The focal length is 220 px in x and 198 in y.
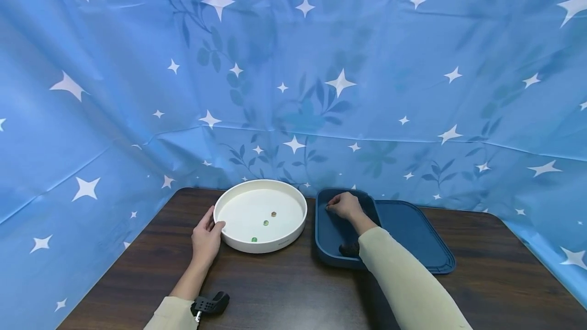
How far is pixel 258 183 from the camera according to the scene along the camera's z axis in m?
0.679

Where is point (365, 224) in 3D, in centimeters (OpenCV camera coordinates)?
(16.2, 14.3, 46.2)

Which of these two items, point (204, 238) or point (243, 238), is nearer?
point (204, 238)

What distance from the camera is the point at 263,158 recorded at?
64.3 centimetres

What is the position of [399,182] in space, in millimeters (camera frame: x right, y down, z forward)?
(319, 55, 628)

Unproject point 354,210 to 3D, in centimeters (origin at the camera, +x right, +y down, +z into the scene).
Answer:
(15.3, 11.8, 50.9)

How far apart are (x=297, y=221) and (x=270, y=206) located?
9.9 cm

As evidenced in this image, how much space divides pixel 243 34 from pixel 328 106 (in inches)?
9.46

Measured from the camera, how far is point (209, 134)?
1.996ft

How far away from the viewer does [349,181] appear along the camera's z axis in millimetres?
639

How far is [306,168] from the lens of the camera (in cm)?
63.1

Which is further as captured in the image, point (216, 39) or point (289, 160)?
point (289, 160)

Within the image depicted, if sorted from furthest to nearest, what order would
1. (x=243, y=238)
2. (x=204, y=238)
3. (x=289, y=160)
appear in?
(x=289, y=160) > (x=243, y=238) > (x=204, y=238)

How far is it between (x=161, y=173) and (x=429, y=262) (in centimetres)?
74.8

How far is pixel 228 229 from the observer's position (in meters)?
0.585

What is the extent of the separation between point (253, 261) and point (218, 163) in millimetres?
325

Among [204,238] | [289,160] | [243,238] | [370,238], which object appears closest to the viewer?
[370,238]

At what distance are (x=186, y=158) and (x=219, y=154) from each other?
0.305 ft

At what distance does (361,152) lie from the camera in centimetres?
56.6

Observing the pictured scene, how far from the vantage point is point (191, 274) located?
422 millimetres

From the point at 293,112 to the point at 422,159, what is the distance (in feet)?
1.220

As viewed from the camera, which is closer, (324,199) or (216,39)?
(216,39)

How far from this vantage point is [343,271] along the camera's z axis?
496 millimetres
